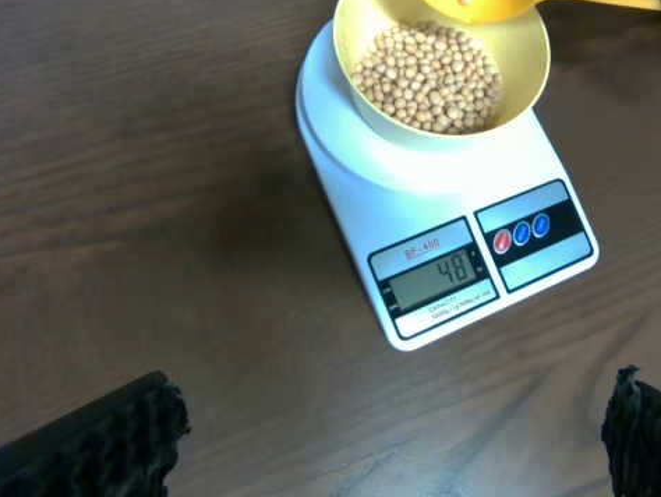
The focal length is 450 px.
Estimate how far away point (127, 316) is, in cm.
26.3
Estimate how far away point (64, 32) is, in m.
0.304
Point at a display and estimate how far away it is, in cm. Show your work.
Pixel: (448, 272)
Endpoints: (395, 296), (471, 263)
Apparent span = √((471 - 395)² + (296 - 263)²) = 83 px
Physical span ≈ 5.1 cm
Depth = focal length · physical span / apparent span = 450 · 5.1 / 83 = 27.7 cm
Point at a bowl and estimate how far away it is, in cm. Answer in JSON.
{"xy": [513, 38], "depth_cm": 27.1}
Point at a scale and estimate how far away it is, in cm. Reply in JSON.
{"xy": [465, 224], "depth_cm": 28.2}
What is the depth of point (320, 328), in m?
0.276
